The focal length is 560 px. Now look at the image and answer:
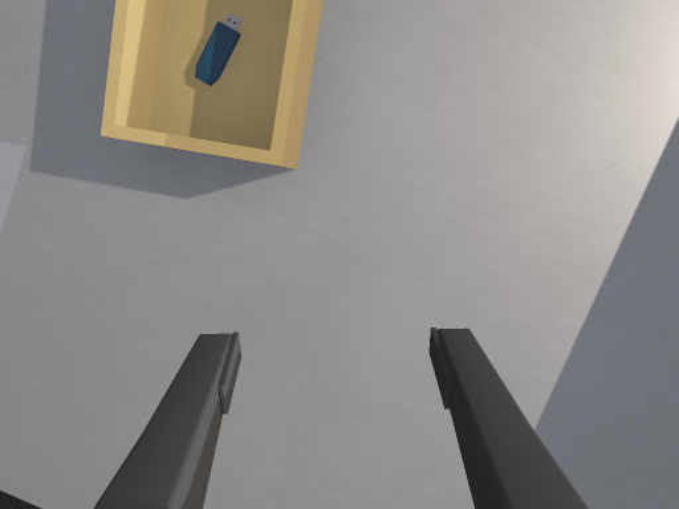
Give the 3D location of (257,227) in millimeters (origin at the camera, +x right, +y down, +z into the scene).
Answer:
(-48, -16, 331)

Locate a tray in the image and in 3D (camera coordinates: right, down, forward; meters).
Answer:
[235, 100], at (-0.059, -0.088, 0.321)

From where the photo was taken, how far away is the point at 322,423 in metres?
0.34

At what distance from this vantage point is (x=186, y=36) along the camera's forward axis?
12.59 inches

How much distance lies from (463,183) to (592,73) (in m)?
0.09

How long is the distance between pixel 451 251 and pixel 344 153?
3.26 inches

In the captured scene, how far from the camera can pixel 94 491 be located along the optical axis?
1.185ft

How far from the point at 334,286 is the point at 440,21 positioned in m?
0.16

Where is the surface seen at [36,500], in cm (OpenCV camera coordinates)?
(-19.7, 16.0, 36.6)

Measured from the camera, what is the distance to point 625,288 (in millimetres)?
313

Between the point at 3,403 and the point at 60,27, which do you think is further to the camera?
the point at 3,403

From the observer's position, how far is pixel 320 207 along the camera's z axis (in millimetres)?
326

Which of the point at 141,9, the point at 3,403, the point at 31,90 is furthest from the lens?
the point at 3,403

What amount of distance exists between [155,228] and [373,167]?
135 mm

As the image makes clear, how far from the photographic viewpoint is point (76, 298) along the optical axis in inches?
13.69

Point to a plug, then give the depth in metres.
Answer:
(218, 51), 0.312 metres

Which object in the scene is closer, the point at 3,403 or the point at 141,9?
the point at 141,9

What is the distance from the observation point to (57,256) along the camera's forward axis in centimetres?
34.6

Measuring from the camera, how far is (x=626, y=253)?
1.020 ft
